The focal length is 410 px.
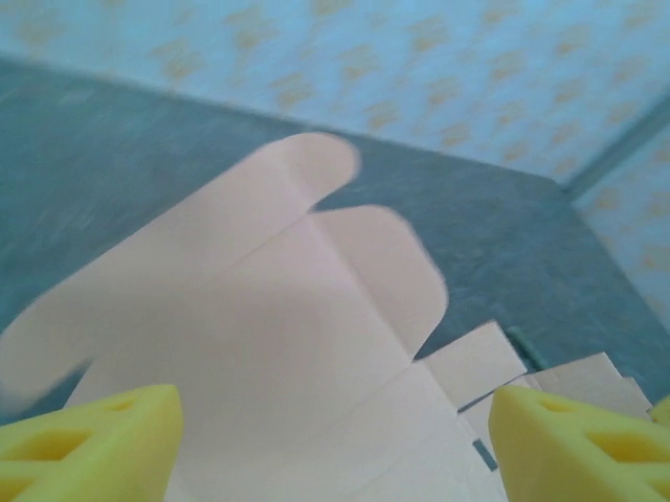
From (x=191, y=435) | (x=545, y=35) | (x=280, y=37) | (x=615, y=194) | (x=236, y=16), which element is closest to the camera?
(x=191, y=435)

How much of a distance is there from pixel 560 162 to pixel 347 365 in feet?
2.469

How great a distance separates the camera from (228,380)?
0.734ft

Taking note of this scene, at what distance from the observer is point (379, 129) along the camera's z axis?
0.629 m

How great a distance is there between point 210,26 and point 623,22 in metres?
0.556

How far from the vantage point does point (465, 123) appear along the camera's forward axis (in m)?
0.658

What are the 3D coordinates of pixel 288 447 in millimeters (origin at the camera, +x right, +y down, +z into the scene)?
(-23, 107, 224)

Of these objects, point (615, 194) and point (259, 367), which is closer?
point (259, 367)

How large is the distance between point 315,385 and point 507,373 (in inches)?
4.16

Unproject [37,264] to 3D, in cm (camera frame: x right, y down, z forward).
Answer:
(-22.3, 0.9, 31.1)

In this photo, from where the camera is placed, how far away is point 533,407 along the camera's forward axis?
0.078 meters

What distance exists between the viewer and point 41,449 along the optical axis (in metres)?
0.070

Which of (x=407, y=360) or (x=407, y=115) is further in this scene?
(x=407, y=115)

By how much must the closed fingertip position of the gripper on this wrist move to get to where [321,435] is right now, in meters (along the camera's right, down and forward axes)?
(-0.006, 0.066, 0.132)

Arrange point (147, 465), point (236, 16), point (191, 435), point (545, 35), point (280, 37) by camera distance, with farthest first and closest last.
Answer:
point (545, 35)
point (280, 37)
point (236, 16)
point (191, 435)
point (147, 465)

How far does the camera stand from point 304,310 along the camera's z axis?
225mm

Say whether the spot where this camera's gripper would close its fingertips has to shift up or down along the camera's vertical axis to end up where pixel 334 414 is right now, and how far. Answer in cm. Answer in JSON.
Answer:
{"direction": "down", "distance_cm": 5.5}

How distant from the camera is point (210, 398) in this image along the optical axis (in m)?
0.223

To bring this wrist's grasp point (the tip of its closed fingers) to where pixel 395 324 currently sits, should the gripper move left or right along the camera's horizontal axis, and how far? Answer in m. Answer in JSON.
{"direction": "right", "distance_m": 0.035}

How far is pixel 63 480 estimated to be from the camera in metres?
0.056

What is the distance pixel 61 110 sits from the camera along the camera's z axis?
0.411m

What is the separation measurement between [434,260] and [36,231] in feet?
1.345

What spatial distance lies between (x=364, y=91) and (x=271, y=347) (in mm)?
449

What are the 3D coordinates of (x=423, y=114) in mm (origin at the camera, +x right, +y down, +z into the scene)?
(142, -210, 625)

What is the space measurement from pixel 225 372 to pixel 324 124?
452 millimetres

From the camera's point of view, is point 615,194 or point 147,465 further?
point 615,194

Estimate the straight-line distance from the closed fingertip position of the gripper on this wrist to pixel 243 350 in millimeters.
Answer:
141
